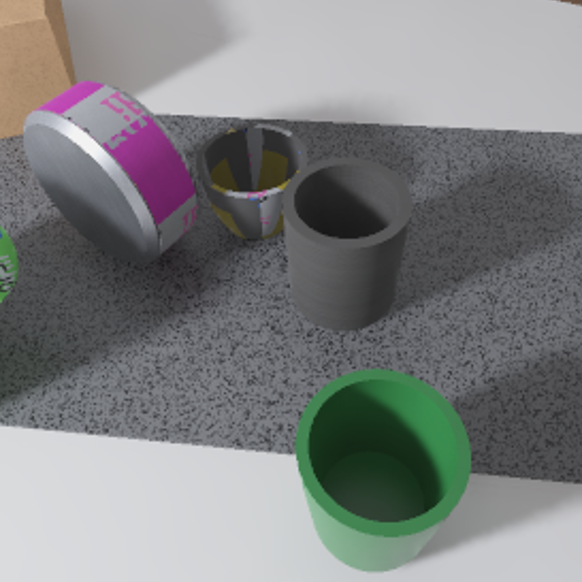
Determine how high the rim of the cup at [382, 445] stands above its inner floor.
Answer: 4.8 cm
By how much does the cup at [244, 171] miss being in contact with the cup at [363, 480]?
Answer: 10.7 cm
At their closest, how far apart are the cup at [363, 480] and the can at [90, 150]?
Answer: 11.0 cm
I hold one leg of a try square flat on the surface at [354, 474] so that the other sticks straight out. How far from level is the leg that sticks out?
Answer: 90 degrees
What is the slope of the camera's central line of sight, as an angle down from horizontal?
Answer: 52 degrees
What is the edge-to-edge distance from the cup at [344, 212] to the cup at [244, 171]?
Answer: 1.2 cm
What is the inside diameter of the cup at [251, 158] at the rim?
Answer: 4.9 cm
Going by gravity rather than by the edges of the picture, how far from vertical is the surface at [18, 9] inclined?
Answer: 89 degrees
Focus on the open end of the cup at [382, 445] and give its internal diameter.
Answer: 4.5 cm
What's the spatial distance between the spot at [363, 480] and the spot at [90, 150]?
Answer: 16.8 cm
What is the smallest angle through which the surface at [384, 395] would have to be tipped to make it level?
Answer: 86 degrees
